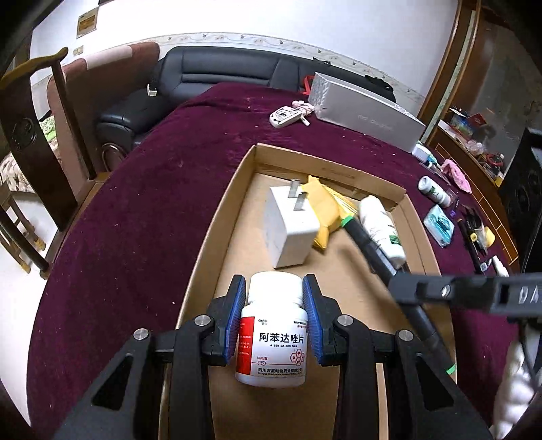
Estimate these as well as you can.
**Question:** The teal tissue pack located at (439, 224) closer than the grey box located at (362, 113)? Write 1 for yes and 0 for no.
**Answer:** 1

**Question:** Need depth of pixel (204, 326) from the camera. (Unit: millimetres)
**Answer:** 73 mm

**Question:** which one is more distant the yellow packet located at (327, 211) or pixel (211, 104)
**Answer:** Pixel (211, 104)

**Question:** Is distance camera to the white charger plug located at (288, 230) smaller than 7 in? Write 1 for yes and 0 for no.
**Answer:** 1

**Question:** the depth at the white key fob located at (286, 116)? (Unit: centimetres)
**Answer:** 34.3 cm

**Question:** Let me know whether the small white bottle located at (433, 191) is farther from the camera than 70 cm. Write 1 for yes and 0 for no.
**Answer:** 0

